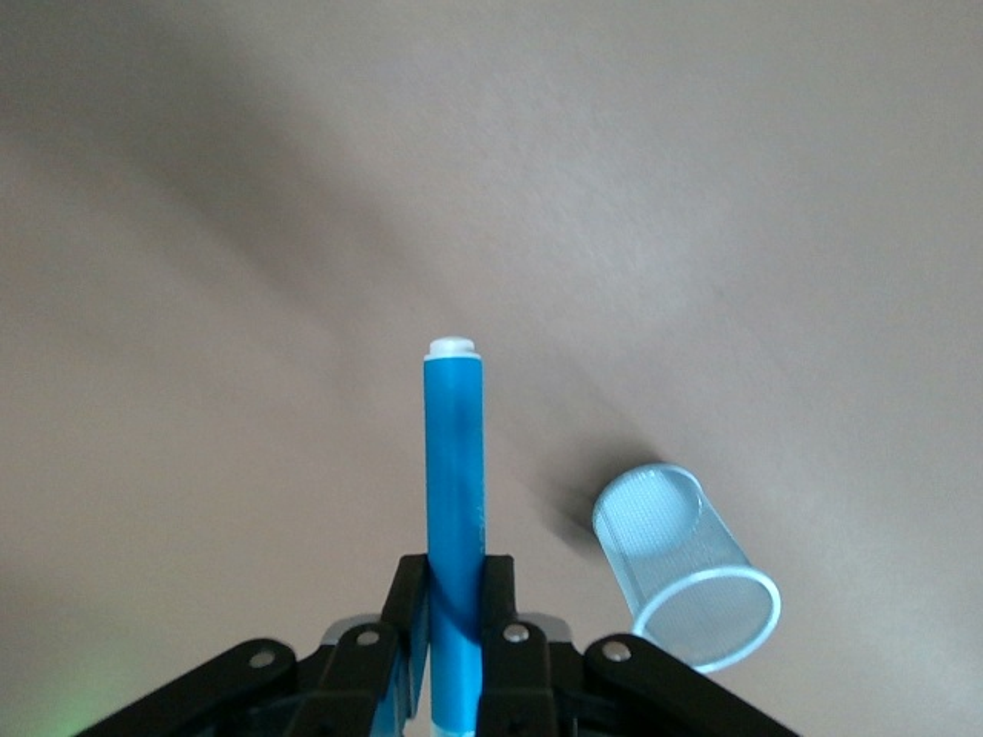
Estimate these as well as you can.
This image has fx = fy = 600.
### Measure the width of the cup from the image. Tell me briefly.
I'd put it at 7.5 centimeters.

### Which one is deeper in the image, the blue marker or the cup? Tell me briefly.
That's the cup.

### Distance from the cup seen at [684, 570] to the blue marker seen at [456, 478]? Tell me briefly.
Straight line: 22.5 centimeters.

